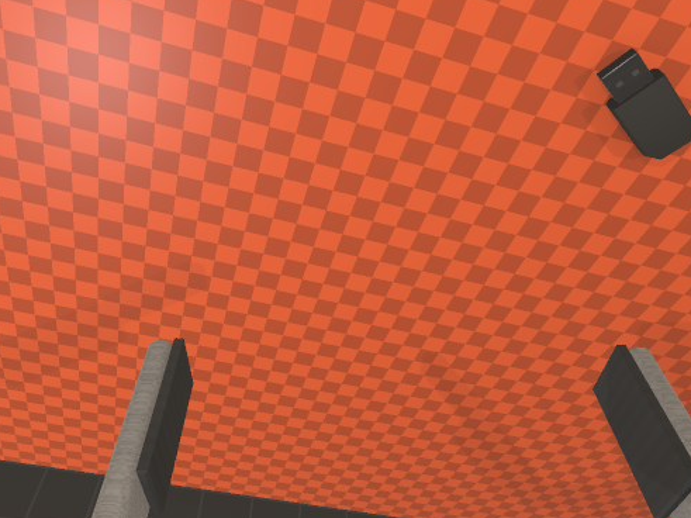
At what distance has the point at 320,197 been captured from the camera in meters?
0.21

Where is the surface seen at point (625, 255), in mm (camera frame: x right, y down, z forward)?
(118, -2, 231)

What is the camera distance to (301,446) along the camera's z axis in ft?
1.08

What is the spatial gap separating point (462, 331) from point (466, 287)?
0.097 ft

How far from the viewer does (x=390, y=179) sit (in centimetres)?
20.4

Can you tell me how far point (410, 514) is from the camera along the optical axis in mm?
392

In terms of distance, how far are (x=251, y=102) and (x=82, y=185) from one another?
0.08 meters

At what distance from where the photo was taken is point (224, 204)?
8.26 inches

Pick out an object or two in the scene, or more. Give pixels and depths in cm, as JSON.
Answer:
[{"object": "USB stick", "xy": [646, 106], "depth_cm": 17.8}]

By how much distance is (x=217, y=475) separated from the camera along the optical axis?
0.35 metres

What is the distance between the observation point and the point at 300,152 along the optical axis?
0.20 metres

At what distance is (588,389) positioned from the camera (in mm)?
293

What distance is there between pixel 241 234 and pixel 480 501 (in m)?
0.28

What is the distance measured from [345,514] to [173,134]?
1.335 feet

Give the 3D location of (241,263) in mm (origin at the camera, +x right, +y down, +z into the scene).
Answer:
(-46, 2, 230)
